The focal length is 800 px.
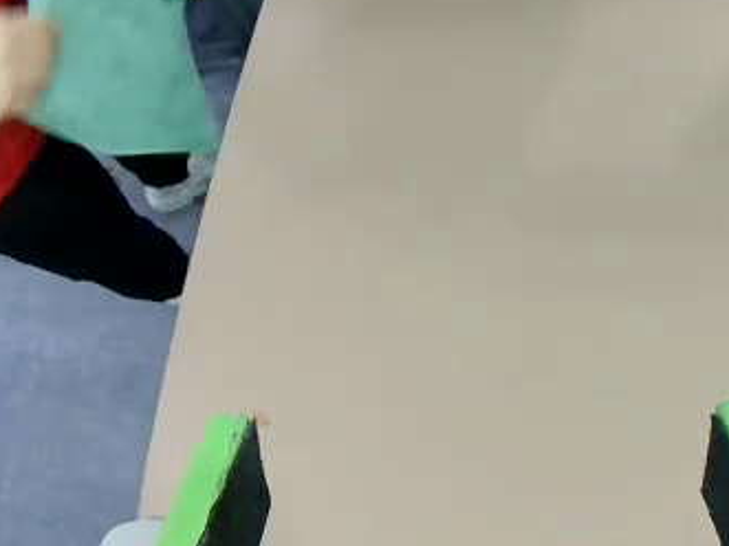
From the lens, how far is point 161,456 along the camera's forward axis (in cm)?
72.5

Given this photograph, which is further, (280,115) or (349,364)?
(280,115)

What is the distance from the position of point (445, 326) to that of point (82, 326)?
1344 millimetres

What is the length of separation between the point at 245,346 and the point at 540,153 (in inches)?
13.09

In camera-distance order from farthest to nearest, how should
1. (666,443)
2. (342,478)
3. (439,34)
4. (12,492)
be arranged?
(12,492), (439,34), (342,478), (666,443)

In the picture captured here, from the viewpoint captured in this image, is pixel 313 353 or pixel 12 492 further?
pixel 12 492

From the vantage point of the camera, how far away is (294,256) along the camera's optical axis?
29.89 inches

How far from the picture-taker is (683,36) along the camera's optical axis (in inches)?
29.38

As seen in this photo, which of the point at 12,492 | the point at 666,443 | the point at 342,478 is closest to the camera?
the point at 666,443

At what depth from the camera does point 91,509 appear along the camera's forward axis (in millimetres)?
1679

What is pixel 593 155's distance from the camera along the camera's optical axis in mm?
727

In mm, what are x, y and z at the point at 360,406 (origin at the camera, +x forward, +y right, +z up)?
(698, -5, -117)

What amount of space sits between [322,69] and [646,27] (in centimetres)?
34.3

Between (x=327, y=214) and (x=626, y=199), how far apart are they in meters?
0.284

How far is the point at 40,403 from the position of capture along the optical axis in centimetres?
178.4

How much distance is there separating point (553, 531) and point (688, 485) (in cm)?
11.9

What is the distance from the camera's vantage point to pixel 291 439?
27.67 inches

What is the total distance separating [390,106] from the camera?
2.593ft

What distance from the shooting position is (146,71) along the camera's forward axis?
3.004 feet

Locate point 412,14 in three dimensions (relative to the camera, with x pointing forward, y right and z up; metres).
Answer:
(0.823, 0.048, 0.276)

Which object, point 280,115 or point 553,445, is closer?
point 553,445

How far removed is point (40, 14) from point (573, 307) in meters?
0.573

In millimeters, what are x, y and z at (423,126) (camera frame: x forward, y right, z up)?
(775, 57, 144)
